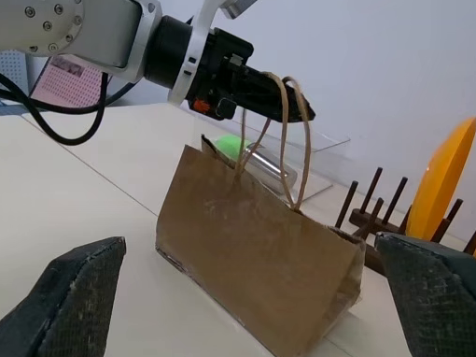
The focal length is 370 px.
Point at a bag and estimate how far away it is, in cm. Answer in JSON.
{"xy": [255, 252], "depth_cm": 31.3}
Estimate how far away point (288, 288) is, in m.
0.295
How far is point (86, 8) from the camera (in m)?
0.235
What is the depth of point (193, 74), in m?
0.254
